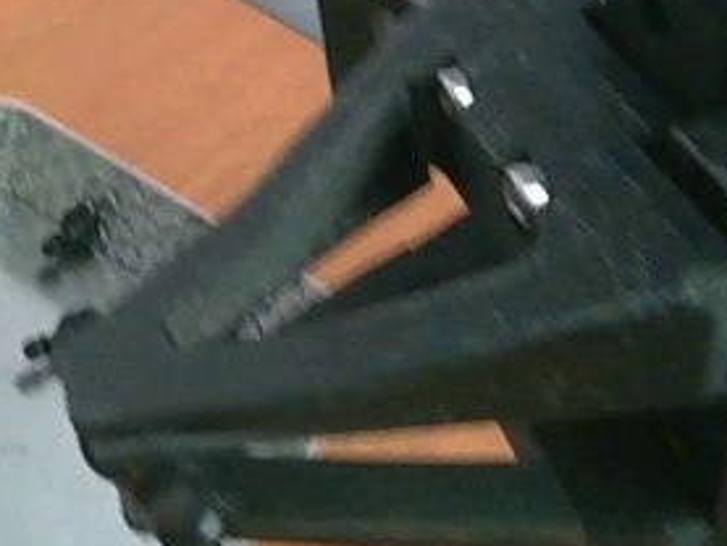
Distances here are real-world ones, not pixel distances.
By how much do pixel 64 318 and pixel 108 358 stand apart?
231 mm

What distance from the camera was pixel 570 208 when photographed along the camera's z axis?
0.117 m

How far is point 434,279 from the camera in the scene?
6.49 inches

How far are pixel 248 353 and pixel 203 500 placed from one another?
2.4 centimetres

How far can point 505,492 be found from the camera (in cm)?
14.2

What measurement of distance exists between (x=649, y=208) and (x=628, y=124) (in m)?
0.014

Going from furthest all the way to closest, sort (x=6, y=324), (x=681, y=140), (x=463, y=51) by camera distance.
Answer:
(x=6, y=324), (x=463, y=51), (x=681, y=140)

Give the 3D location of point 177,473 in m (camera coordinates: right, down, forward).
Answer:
(-0.025, 0.026, 0.134)

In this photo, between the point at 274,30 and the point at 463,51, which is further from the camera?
the point at 274,30

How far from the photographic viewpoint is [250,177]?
0.467m

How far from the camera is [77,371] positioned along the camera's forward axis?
0.132 m

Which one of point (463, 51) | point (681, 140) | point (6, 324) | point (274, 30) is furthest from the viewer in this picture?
point (274, 30)

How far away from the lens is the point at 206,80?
511 mm

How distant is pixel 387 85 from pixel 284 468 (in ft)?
0.179

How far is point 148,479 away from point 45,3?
1.418ft

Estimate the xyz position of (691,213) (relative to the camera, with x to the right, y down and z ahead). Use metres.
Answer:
(0.034, -0.006, 0.112)

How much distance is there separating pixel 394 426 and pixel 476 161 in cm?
3.5

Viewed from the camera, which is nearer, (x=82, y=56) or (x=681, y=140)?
(x=681, y=140)

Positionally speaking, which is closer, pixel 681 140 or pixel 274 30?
pixel 681 140

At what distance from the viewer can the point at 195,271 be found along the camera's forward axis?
13.7 centimetres

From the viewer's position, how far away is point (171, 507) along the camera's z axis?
5.25 inches

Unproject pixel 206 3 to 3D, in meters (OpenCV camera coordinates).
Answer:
(-0.088, -0.150, 0.564)

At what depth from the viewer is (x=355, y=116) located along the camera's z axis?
0.140 m
